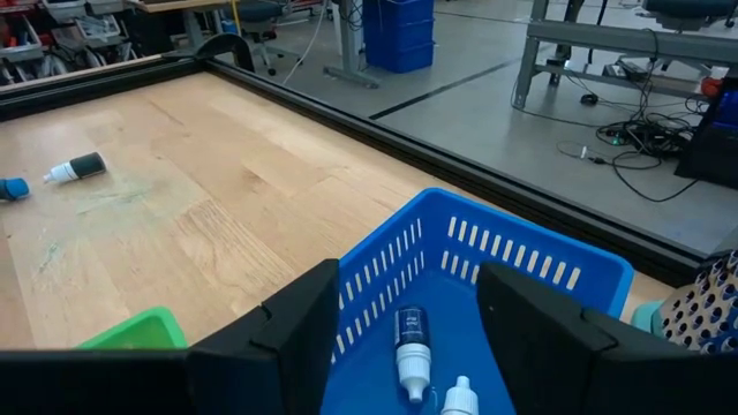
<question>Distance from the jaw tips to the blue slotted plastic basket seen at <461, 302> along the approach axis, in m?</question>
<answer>0.097 m</answer>
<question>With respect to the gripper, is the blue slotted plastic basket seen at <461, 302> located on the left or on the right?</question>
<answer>Right</answer>
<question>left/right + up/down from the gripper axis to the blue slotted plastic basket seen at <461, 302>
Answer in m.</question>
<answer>Right: 0.044 m; down: 0.077 m</answer>
